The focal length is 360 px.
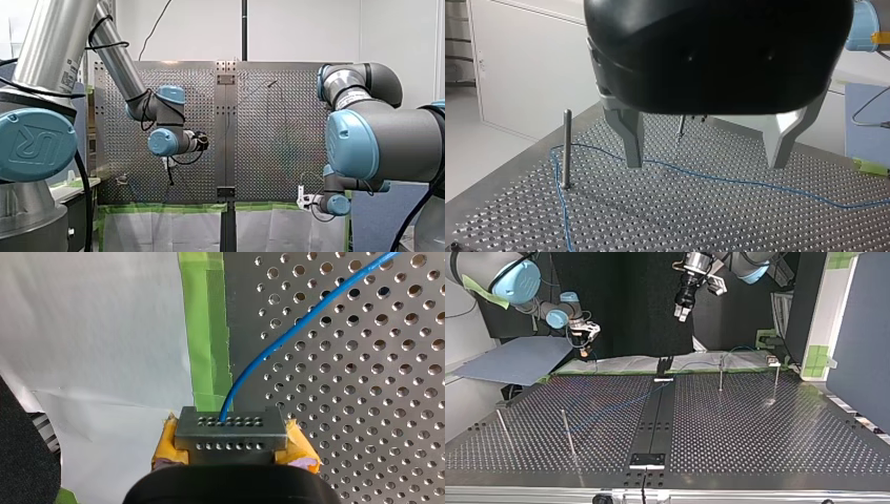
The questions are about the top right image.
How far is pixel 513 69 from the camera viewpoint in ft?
5.91

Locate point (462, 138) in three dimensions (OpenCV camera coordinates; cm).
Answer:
(-104.6, 6.5, 188.1)

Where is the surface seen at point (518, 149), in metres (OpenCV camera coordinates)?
(-0.766, 0.120, 1.879)

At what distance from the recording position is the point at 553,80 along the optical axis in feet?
5.73

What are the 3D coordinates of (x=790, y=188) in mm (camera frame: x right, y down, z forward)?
(272, 137, 782)

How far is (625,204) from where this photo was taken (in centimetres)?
65.4

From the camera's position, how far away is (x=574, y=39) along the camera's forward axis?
1611mm

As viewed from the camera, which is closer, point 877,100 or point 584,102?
point 877,100

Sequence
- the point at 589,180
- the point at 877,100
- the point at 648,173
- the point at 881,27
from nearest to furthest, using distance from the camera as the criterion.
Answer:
1. the point at 881,27
2. the point at 589,180
3. the point at 648,173
4. the point at 877,100

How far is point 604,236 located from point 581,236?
3.7cm

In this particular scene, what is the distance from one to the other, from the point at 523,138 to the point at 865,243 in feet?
5.73

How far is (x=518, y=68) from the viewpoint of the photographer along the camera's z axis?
178.9 centimetres

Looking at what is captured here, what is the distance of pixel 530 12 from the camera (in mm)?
1631

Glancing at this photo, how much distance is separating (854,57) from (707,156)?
94.8cm

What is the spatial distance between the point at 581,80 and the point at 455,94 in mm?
1079

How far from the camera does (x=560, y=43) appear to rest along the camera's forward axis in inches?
64.76

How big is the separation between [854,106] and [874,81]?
1.082ft

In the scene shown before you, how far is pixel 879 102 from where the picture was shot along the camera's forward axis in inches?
48.06

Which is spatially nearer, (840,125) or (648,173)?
(648,173)

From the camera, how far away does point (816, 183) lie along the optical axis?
0.81 metres

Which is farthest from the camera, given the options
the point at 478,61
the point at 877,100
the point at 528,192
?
the point at 478,61

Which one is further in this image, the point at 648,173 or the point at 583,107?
the point at 583,107

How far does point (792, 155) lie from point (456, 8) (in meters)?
1.98
